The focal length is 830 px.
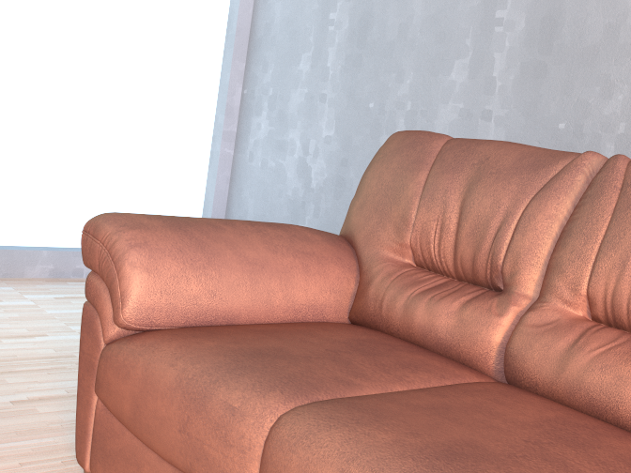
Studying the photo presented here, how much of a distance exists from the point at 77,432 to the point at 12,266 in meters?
2.27

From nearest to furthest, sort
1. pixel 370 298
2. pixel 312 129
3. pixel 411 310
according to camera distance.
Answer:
pixel 411 310 < pixel 370 298 < pixel 312 129

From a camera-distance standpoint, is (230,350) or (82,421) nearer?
(230,350)

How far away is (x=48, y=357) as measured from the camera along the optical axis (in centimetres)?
294

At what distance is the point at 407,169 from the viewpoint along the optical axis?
7.27 feet

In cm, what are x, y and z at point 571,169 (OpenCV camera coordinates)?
(59, -15, 189)

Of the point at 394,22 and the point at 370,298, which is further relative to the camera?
the point at 394,22

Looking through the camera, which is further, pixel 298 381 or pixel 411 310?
pixel 411 310

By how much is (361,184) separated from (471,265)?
491 millimetres

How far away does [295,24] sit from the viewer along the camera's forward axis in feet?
14.1

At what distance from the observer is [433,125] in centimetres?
351

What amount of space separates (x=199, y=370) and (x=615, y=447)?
0.77 m

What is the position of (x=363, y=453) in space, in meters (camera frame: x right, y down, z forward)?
(0.07, 0.33, 1.27)

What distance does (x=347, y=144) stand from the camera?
12.9ft

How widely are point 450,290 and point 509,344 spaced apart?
0.84 ft

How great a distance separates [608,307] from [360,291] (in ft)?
2.24

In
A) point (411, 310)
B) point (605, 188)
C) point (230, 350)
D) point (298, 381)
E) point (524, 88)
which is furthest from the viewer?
point (524, 88)

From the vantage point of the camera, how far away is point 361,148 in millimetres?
3860

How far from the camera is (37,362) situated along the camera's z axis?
113 inches

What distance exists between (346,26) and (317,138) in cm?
55

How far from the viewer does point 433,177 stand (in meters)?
2.13

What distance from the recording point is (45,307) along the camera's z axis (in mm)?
3608

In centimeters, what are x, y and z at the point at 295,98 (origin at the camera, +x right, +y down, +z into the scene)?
(-10, -71, 427)
